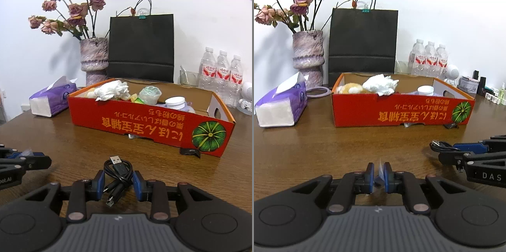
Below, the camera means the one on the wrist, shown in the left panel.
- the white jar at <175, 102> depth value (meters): 0.27
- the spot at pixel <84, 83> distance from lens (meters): 0.74
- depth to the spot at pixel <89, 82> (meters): 0.61
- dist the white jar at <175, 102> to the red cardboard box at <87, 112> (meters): 0.17
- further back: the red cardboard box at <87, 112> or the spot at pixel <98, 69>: spot at pixel <98, 69>
